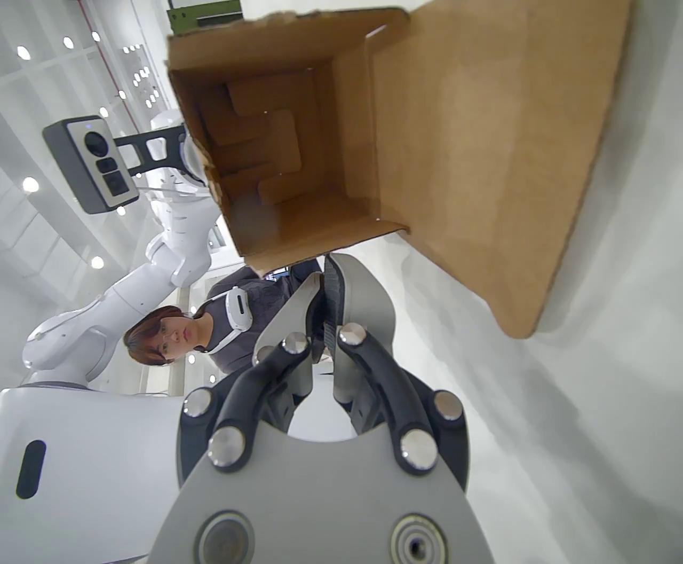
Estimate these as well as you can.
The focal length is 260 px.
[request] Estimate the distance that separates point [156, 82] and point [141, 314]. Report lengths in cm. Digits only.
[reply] 753.8
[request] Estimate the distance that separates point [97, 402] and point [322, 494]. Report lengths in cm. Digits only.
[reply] 50.9
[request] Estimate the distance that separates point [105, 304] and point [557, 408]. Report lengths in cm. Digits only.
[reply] 65.9
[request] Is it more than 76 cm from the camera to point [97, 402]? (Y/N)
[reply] N
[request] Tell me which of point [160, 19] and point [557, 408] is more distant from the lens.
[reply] point [160, 19]
